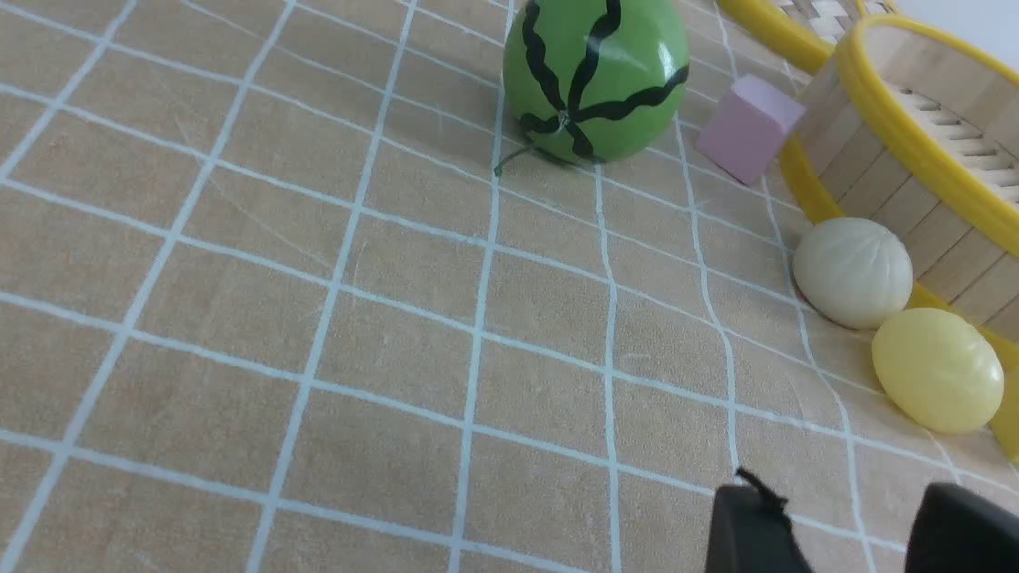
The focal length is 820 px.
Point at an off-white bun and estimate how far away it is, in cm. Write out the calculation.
Location: (850, 272)
Opposite edges: (820, 222), (886, 318)
Size in pixels = √((886 - 820)² + (318 - 222)²) = 116 px
True size ≈ 4.9 cm
Depth = focal length × true size / size in pixels = 820 × 4.9 / 116 = 34.6 cm
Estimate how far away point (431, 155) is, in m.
0.317
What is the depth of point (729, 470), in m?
0.275
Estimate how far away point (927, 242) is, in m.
0.379
